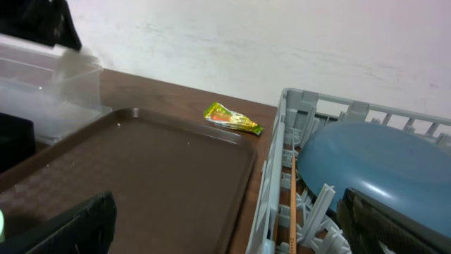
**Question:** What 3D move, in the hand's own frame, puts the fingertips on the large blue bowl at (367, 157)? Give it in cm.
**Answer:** right 16.4, down 7.0, forward 15.1

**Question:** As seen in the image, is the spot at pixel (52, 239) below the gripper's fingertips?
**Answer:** yes

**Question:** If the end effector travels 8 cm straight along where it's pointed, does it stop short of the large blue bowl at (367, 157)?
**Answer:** yes

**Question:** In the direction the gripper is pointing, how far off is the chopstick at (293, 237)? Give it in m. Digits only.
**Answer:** 0.103

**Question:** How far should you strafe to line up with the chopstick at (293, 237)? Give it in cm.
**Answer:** right 7.6

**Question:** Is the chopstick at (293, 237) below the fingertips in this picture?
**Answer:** yes

